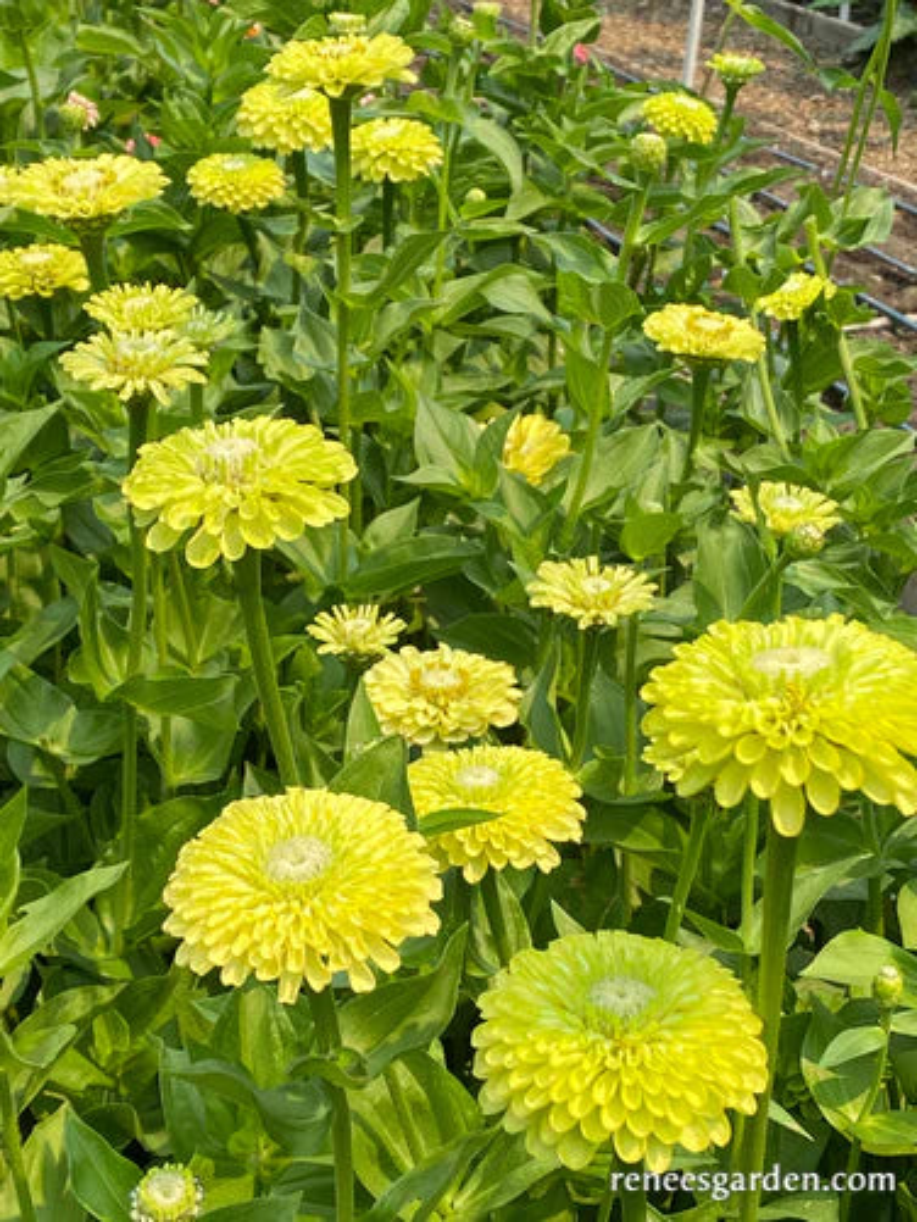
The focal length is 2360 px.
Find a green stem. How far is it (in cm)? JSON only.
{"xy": [130, 671], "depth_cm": 107.4}
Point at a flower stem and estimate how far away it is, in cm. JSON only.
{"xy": [264, 664], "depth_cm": 85.5}
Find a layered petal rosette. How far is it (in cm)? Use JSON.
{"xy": [618, 1050], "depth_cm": 75.8}
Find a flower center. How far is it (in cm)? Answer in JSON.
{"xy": [791, 662], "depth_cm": 78.5}
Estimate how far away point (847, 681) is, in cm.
77.6
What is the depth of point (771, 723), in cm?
75.9
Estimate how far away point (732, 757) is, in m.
0.773
